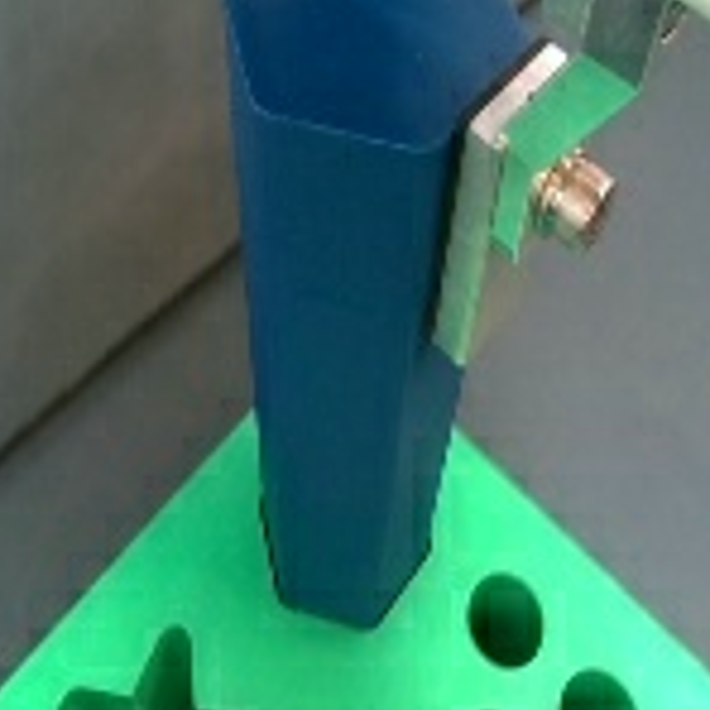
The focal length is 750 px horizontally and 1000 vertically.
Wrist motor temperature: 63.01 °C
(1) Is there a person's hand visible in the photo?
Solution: No, none is visible.
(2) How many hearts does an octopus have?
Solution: An octopus has three hearts.
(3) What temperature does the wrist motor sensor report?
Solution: The wrist motor sensor reports 63.01 °C.
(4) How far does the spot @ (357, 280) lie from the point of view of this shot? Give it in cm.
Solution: 12.0 centimeters
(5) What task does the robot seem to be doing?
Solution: Possibly fitting shapes into a board with holes
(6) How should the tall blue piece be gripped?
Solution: By its flat sides, keeping it upright
